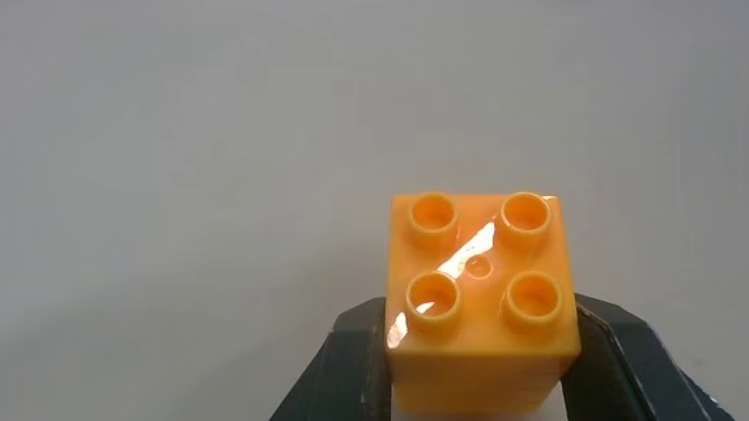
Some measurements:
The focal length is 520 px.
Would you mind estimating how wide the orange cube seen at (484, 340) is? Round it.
I'd say 3 centimeters.

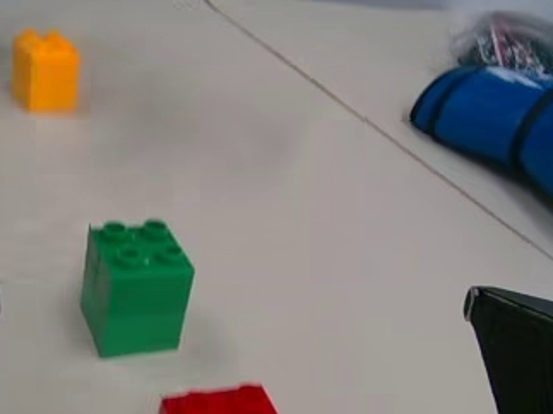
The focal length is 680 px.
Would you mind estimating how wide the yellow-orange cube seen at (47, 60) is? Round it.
I'd say 4 centimeters.

